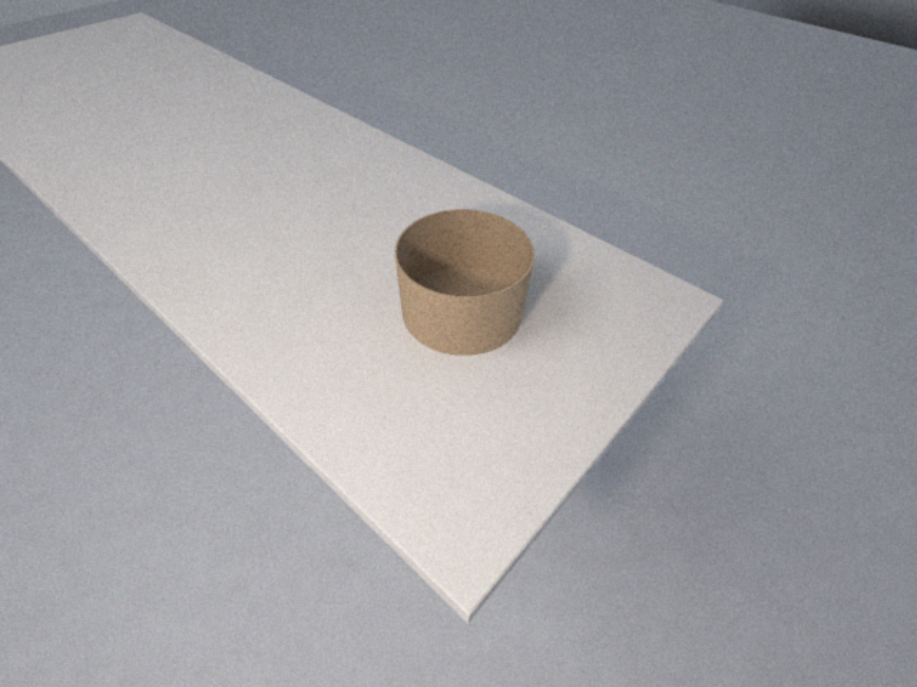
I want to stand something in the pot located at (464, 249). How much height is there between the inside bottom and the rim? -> 95mm.
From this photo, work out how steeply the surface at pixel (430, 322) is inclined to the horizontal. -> 88 deg.
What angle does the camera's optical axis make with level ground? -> 49 deg.
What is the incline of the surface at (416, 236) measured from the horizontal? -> 89 deg.
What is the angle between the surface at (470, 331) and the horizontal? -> 88 deg.
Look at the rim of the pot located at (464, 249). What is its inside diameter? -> 164mm.
